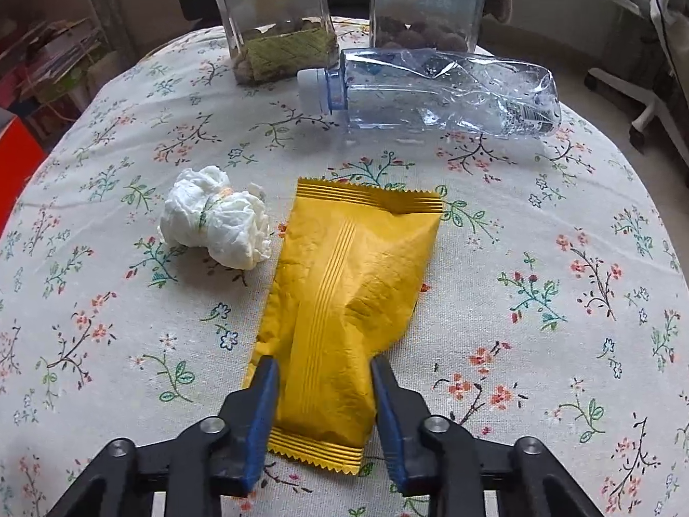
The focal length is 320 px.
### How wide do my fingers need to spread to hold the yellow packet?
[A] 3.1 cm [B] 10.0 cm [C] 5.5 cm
C

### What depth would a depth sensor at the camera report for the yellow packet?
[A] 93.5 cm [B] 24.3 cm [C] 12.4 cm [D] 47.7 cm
C

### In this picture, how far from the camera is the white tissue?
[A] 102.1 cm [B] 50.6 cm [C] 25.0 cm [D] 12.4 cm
D

